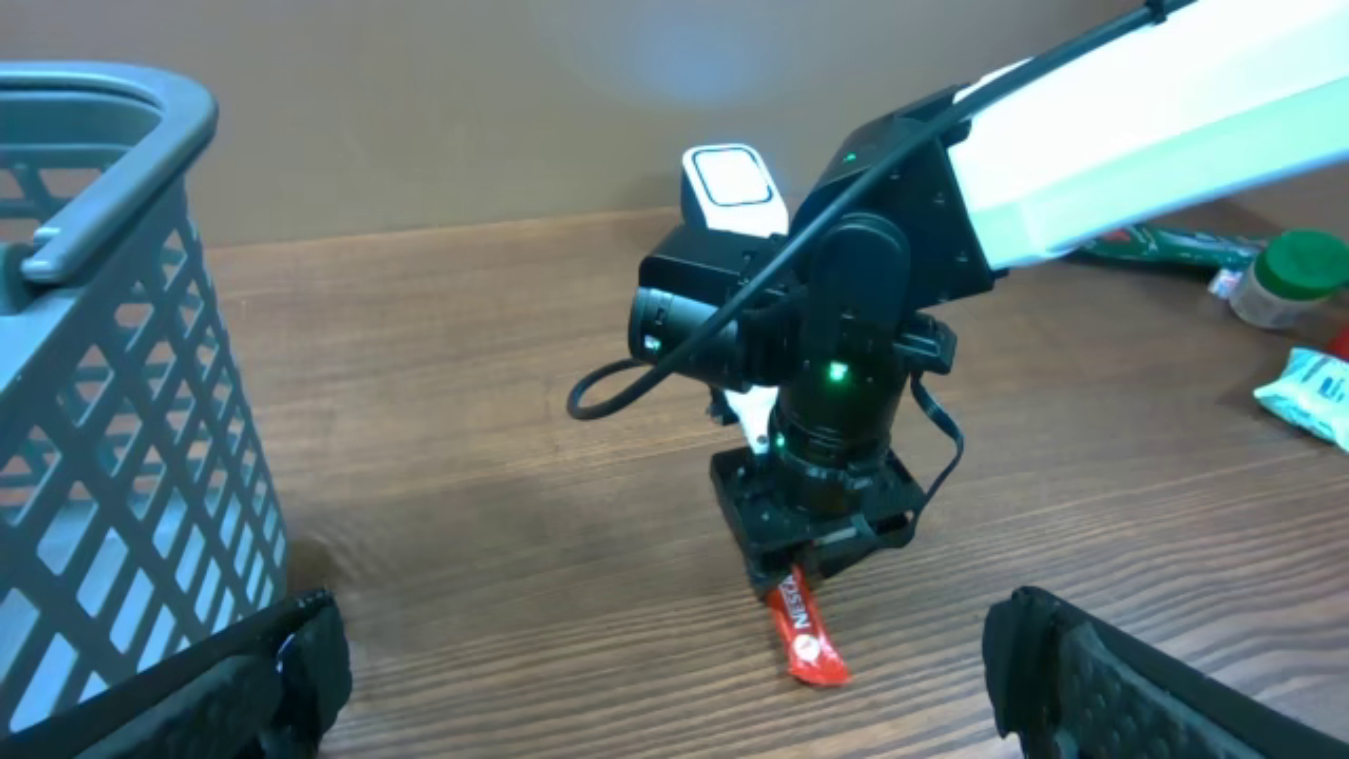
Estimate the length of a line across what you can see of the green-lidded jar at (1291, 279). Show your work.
Real size ≈ 6.7 cm
Endpoints: (1267, 247), (1311, 306)
Size in the image = sqrt((1311 - 1267)^2 + (306 - 247)^2) = 74 px
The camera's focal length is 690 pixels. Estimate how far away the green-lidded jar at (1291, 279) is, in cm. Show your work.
Distance from the camera = focal length * real size / size in the image = 690 * 6.7 / 74 = 62.5 cm
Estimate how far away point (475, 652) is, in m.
0.39
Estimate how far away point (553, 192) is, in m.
0.76
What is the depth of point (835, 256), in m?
0.25
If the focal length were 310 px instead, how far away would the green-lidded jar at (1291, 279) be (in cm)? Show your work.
Distance from the camera = focal length * real size / size in the image = 310 * 6.7 / 74 = 28.1 cm
